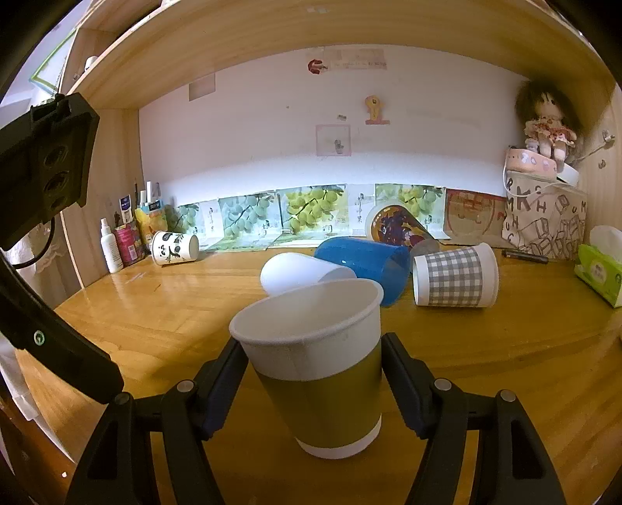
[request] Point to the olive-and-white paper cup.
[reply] (317, 365)
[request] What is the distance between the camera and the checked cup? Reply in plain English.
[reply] Roughly 20.3 centimeters from the viewpoint.
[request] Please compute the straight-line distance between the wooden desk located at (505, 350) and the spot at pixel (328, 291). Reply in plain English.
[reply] They're about 18.1 centimeters apart.
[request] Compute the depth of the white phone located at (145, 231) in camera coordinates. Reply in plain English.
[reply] I don't see a white phone.
